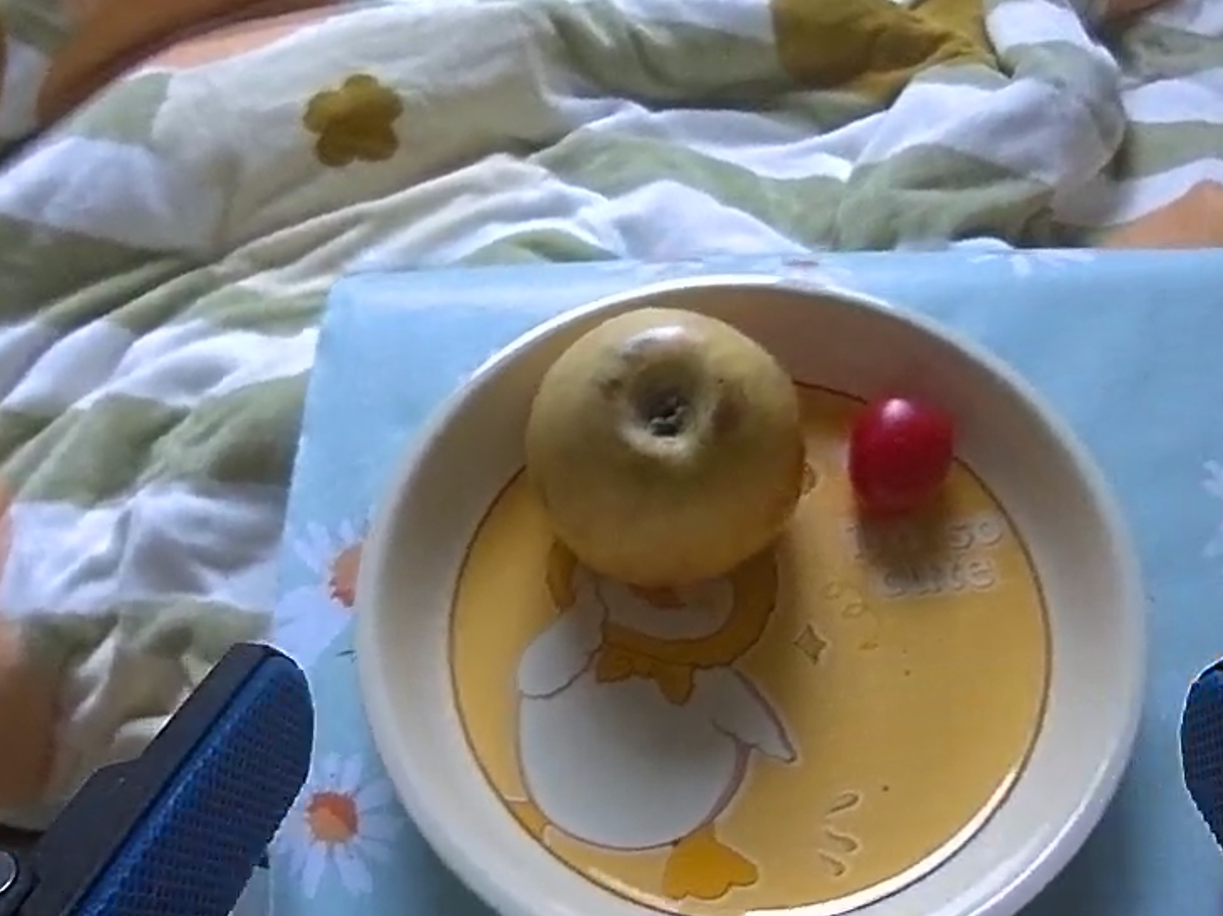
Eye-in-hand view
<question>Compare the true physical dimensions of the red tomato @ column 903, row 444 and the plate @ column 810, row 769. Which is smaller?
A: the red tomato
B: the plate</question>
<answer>A</answer>
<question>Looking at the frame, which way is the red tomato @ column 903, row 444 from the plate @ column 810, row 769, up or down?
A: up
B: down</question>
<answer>A</answer>
